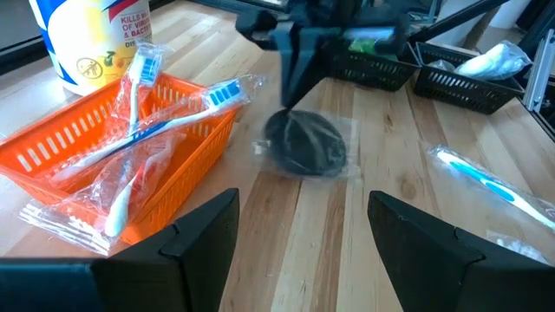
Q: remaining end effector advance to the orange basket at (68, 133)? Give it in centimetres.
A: 11.3 cm
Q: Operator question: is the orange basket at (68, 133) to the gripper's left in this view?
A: Yes
